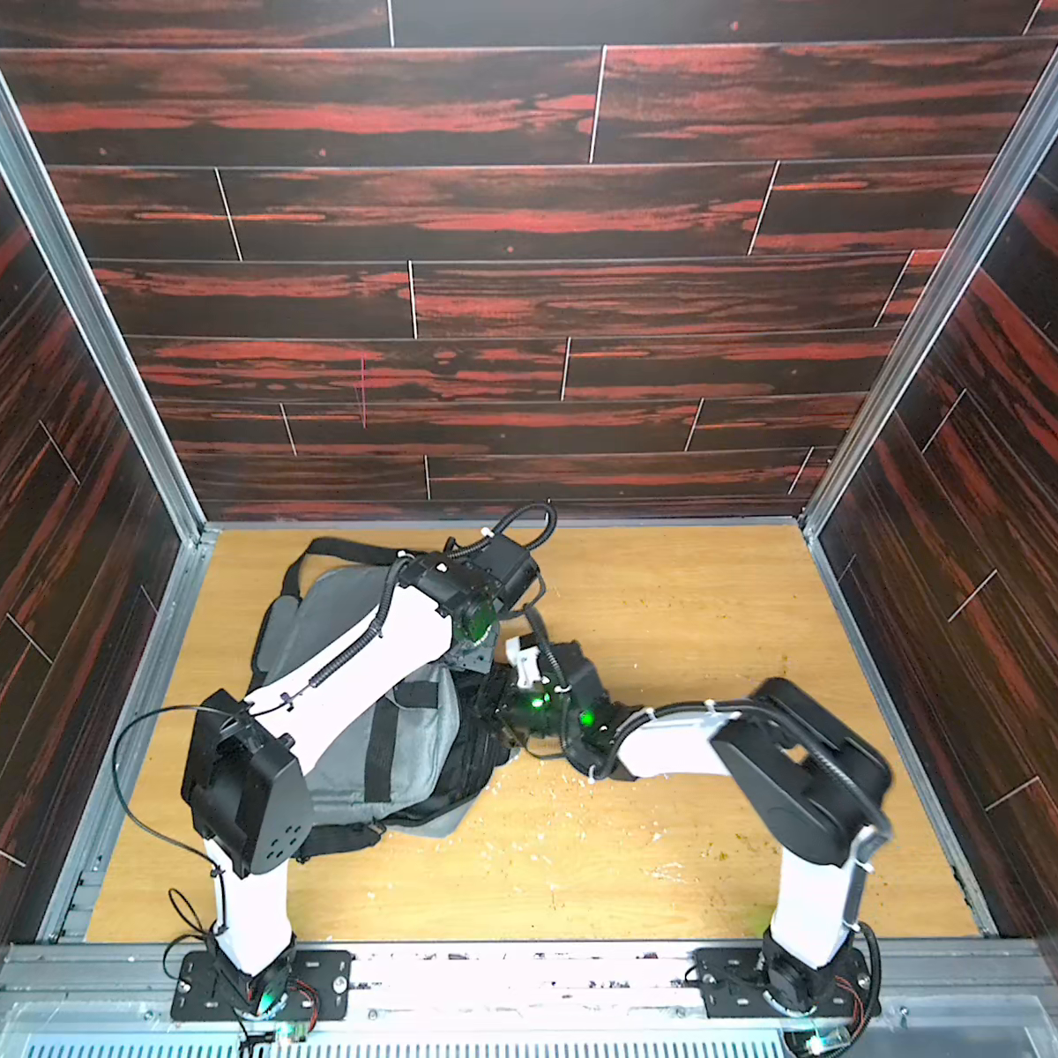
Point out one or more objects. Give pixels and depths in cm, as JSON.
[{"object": "aluminium front rail", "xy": [528, 1001], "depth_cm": 73.9}]
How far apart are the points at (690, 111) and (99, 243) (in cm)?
75.4
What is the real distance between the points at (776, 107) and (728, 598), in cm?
69.0
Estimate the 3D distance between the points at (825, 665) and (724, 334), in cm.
54.1
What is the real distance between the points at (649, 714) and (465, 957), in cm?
38.6
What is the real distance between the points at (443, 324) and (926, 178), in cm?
63.1
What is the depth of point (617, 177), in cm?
78.6
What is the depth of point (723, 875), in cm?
83.3
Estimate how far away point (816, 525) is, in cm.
124.3
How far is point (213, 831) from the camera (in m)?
0.50
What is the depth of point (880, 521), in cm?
105.6
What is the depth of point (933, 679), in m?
0.94
